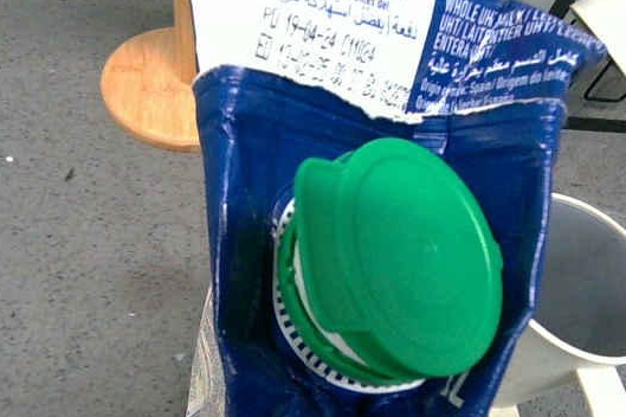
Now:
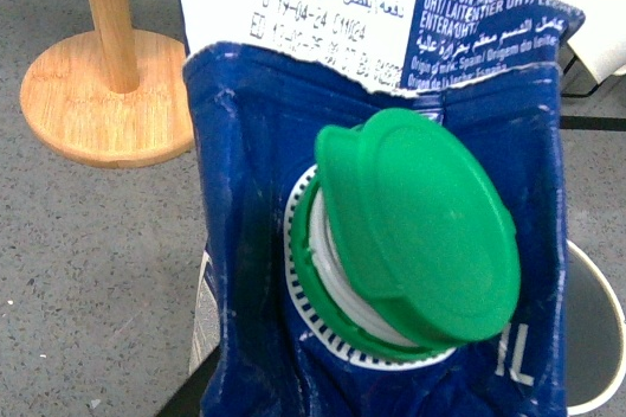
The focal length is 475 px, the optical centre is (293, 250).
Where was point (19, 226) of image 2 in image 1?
[105, 201]
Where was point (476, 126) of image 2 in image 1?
moved
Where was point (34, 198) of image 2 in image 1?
[117, 176]
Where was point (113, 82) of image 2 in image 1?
[184, 74]
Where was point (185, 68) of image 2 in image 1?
moved
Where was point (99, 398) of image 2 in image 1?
[183, 352]
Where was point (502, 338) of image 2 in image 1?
moved
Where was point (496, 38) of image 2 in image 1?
moved
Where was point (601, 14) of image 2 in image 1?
out of view
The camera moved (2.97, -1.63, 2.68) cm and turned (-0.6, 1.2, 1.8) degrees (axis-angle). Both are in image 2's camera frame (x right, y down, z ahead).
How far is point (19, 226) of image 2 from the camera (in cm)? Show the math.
In image 1: (105, 201)
Lens distortion: small
Without the rotation = (105, 201) rotated by (0.6, -1.2, -1.8) degrees = (92, 202)
Shift in x = 92 - 19 = 73 px
Pixels from centre = 92 - 293 = -201 px
Depth = (focal length * move right - pixels from centre * move ahead) / shift = (475 * 2.97 - (-201) * 2.68) / 73 = (1410.75 - (-538.68)) / 73 = 1949.43 / 73 = 26.7 cm
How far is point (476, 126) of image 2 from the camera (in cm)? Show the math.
In image 1: it moved, so can't triangulate
Depth by eye ≈ 7.0 cm
